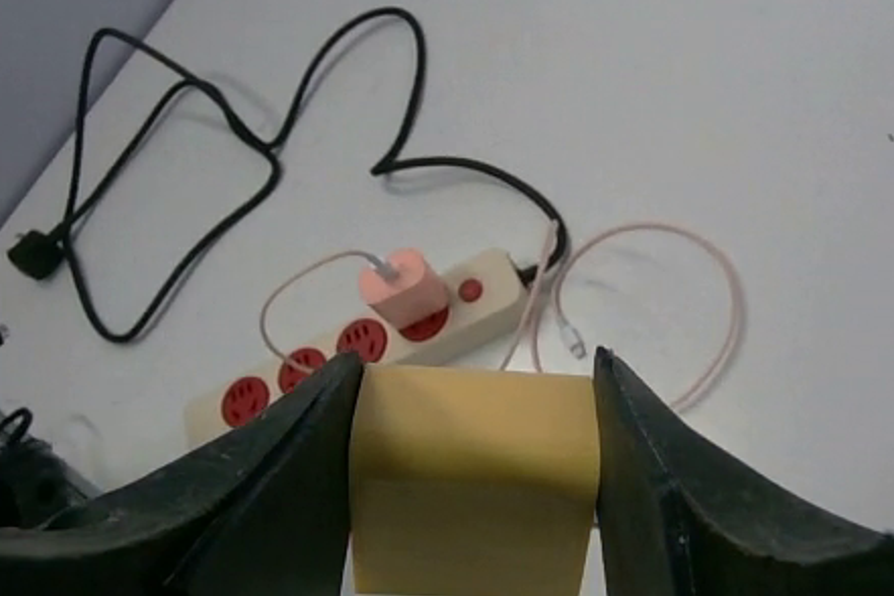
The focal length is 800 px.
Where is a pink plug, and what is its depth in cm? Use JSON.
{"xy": [410, 299], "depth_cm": 48.4}
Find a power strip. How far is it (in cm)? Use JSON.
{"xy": [485, 290], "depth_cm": 50.7}
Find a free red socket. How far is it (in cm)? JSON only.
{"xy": [363, 335], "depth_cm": 52.1}
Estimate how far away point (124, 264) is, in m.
0.669
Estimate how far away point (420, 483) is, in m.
0.130
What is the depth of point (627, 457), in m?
0.101
